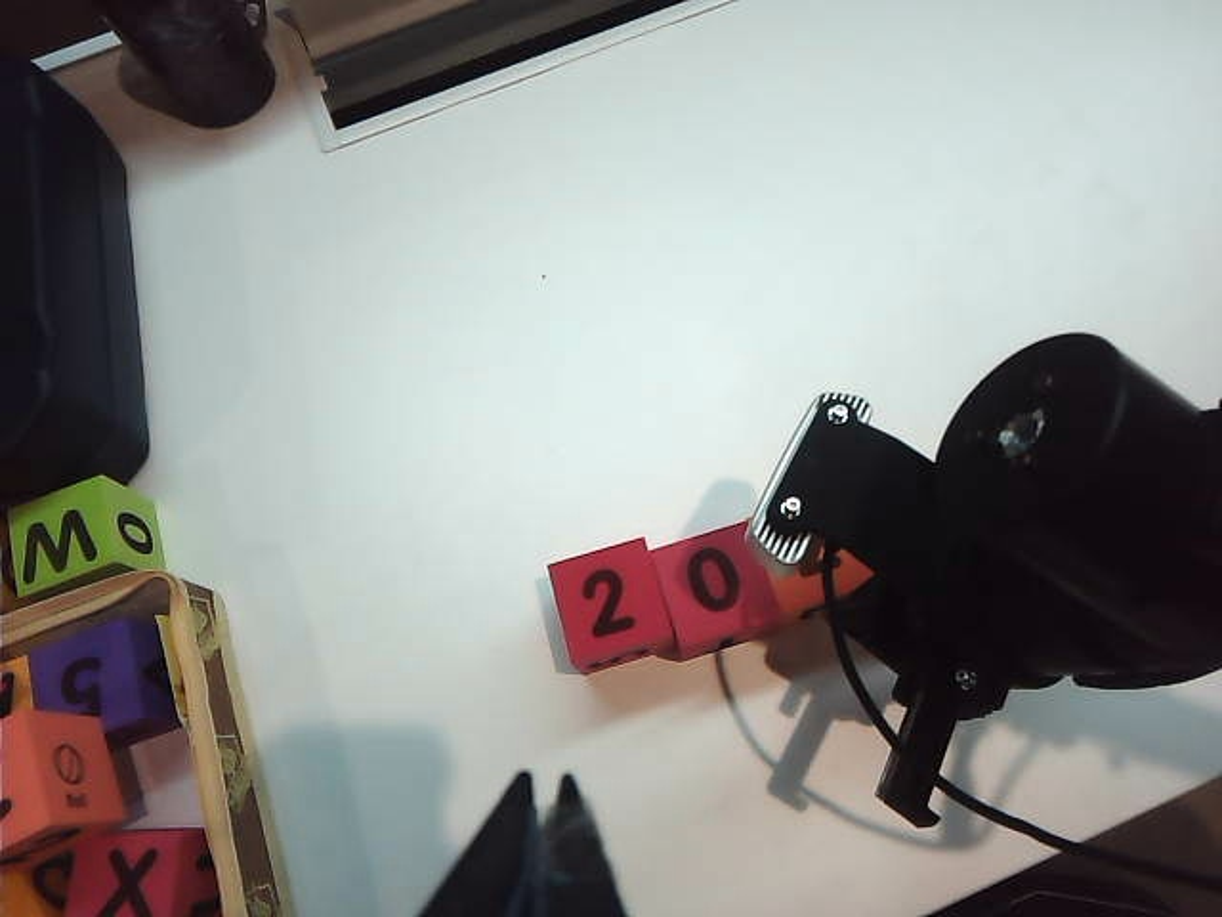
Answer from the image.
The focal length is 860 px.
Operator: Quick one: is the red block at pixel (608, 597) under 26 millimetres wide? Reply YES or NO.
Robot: NO
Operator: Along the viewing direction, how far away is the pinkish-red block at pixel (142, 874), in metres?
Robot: About 0.387 metres
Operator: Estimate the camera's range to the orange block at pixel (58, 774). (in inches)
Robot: About 14.5 inches
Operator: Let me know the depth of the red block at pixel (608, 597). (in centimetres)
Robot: About 42.0 centimetres
